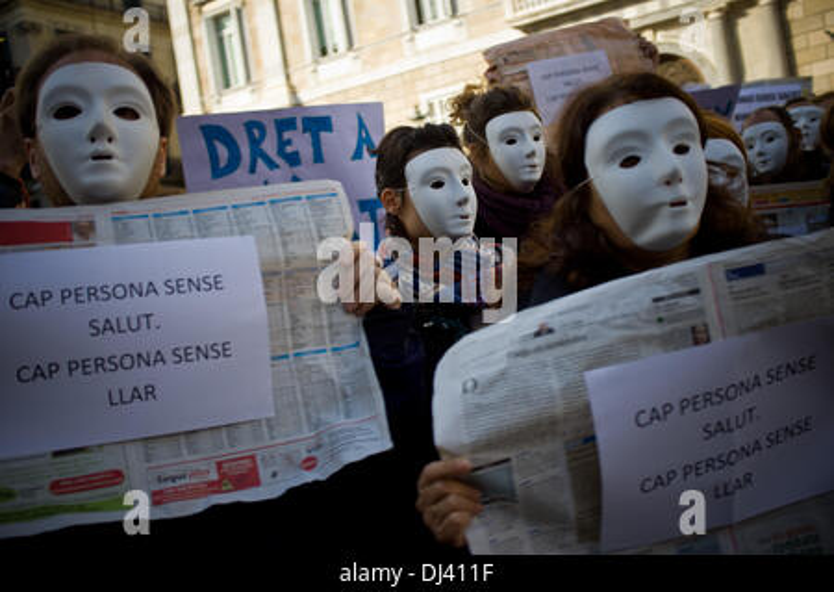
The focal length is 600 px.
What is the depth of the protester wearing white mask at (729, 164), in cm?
196.9
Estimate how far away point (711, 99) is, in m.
3.281
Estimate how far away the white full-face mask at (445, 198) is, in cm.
187.0
